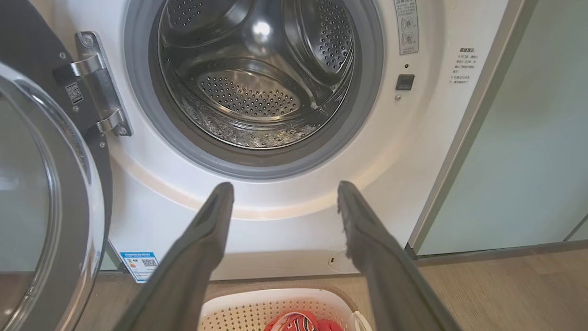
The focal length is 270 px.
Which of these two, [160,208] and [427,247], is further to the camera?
[427,247]

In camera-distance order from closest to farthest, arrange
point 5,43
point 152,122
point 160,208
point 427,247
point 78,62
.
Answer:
point 5,43 < point 78,62 < point 152,122 < point 160,208 < point 427,247

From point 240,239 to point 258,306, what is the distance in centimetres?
13.0

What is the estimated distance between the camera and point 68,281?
0.25 m

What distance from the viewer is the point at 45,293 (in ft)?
0.80

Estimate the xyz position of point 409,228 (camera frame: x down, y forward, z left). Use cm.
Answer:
(13.0, 55.3, -23.6)

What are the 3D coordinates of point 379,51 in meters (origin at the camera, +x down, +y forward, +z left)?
(-0.147, 0.339, -0.109)

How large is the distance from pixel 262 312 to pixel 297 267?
0.13 m

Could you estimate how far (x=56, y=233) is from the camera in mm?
271

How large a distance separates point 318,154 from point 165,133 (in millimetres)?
237

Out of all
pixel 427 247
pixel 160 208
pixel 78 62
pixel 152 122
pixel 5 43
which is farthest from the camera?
pixel 427 247

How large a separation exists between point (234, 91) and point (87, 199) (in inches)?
8.83

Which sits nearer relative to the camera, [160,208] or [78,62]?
[78,62]

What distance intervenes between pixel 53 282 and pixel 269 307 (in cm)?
36.1

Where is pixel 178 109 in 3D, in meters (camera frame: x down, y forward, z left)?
(-0.081, 0.383, 0.167)

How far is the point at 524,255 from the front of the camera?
2.439 ft

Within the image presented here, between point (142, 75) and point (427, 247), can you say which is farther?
point (427, 247)

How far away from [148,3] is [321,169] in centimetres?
33.3

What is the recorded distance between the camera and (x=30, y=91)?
180mm

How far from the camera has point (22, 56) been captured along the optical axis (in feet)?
0.75

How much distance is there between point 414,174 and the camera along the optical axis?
0.46 metres

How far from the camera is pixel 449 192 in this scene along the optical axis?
50.1 centimetres

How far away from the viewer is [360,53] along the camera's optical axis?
13.46 inches
